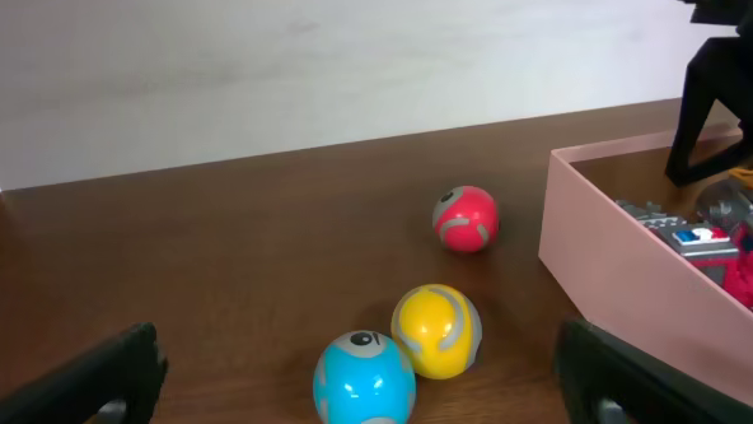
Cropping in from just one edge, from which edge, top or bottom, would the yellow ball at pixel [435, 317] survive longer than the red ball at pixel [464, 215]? top
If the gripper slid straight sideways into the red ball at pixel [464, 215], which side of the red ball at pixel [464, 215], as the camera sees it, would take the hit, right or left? left
